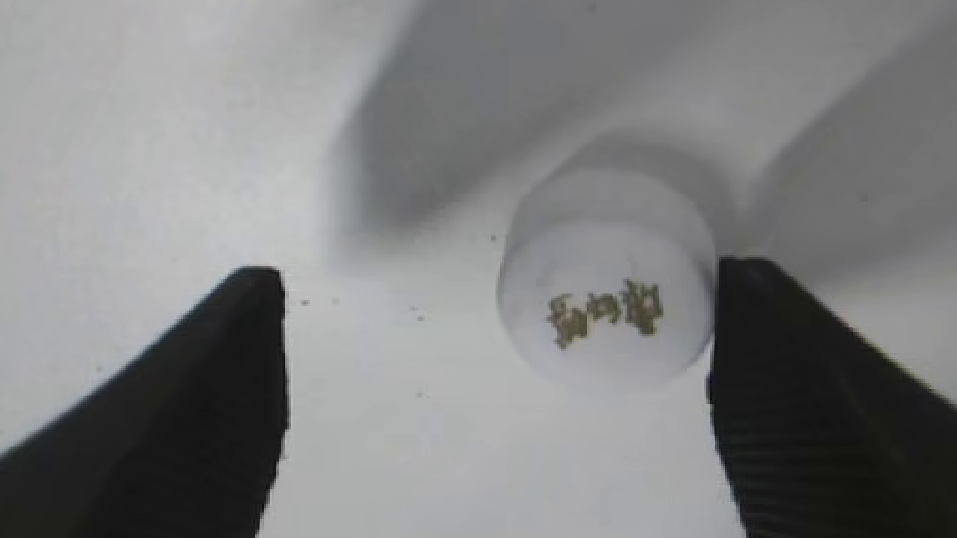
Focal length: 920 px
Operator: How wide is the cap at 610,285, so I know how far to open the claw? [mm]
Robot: 25
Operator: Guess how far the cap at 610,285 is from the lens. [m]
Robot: 0.104
